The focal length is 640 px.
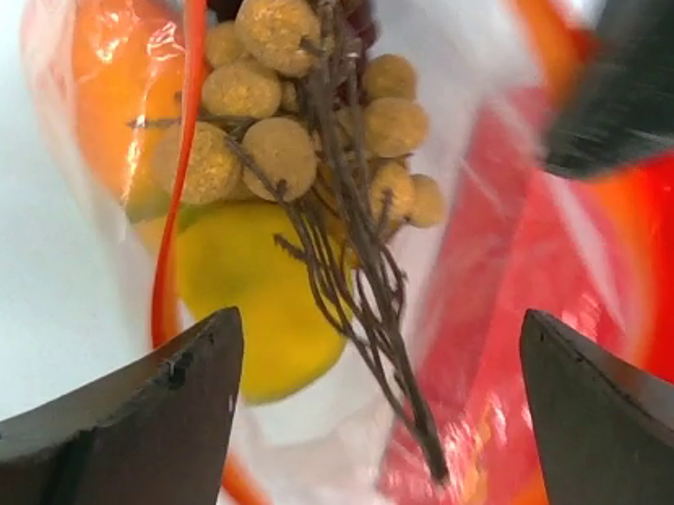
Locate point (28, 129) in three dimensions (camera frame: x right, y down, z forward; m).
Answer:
(-0.129, -0.052, 0.276)

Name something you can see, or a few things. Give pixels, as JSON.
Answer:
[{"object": "orange fruit", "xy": [120, 69]}]

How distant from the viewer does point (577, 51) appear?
4.62 inches

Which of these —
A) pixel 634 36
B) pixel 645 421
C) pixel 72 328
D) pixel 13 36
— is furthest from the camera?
pixel 72 328

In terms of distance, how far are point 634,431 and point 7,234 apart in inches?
10.63

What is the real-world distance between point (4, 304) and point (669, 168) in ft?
1.602

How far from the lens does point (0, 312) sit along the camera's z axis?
11.25 inches

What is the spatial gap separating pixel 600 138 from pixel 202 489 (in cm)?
10.0

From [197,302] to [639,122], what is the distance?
5.89 inches

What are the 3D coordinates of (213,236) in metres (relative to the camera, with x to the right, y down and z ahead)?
(-0.041, -0.006, 0.216)

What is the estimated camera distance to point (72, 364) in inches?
12.06

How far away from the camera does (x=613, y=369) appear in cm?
10.3

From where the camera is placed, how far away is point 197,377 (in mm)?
116

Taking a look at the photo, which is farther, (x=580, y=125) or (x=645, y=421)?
(x=580, y=125)

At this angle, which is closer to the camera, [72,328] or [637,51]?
[637,51]

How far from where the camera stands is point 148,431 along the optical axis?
0.094 meters

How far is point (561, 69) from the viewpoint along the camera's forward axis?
122 mm

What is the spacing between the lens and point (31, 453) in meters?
0.070
